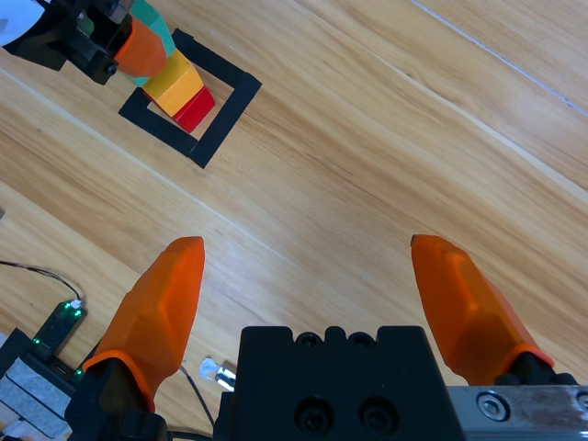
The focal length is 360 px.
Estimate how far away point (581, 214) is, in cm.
35.3
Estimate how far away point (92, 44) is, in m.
0.170
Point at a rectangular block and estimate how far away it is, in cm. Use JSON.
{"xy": [200, 105], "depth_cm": 33.0}
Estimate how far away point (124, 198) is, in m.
0.349
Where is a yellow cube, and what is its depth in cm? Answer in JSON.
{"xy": [172, 87], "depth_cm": 27.5}
